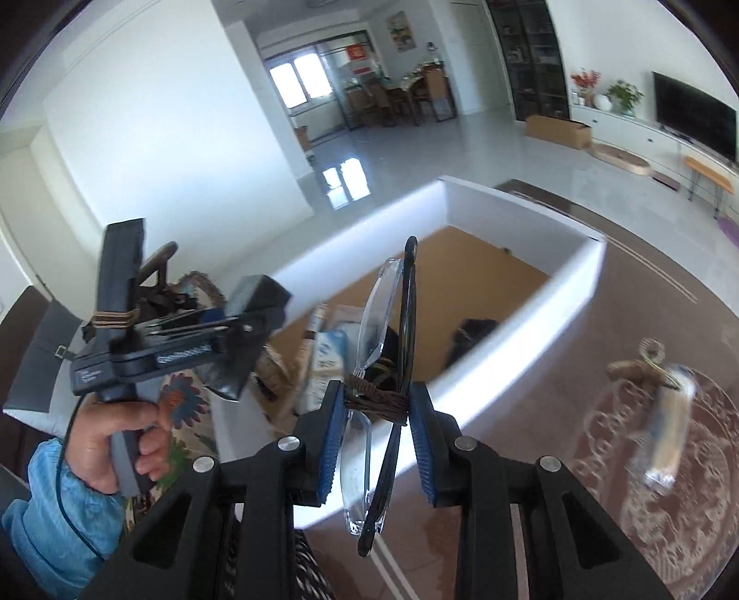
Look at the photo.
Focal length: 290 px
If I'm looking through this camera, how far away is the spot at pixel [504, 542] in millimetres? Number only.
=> 40
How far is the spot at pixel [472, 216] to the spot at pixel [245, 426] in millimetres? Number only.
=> 458
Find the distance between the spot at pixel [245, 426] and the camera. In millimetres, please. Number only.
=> 282
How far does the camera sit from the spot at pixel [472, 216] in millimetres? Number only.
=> 442
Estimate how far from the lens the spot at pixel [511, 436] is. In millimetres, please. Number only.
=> 248
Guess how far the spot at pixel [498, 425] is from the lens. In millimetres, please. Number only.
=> 262
